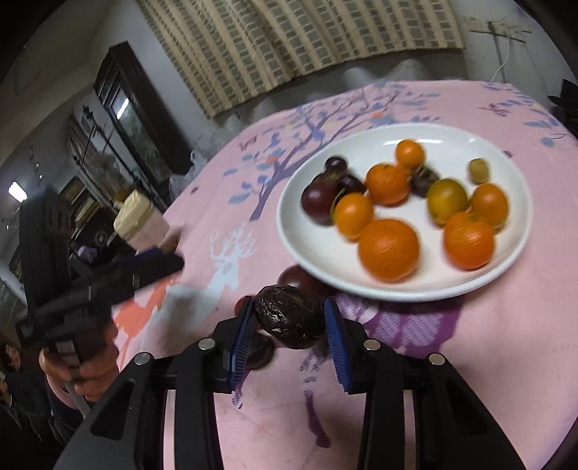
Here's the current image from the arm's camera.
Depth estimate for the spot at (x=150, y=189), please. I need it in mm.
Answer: 1753 millimeters
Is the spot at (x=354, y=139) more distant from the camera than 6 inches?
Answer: Yes
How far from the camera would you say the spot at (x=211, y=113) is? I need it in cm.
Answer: 111.9 centimeters
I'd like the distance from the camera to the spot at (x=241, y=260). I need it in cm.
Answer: 25.4 centimeters
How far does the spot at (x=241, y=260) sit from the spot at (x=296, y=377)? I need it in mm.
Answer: 151 millimeters
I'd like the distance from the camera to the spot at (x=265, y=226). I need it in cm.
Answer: 27.3 centimeters
